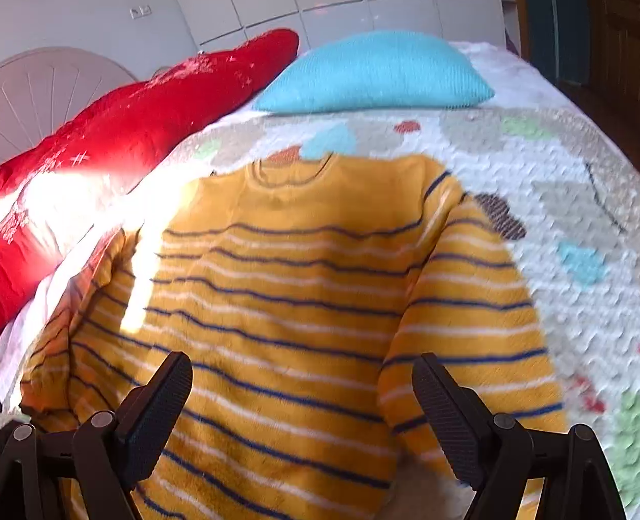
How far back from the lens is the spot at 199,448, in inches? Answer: Around 7.3in
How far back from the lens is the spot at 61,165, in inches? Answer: Around 17.0in
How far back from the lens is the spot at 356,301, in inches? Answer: Around 9.7in
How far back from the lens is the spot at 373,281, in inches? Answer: Around 10.1in
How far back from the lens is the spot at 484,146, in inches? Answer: Around 14.1in
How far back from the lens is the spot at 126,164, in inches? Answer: Around 21.4in
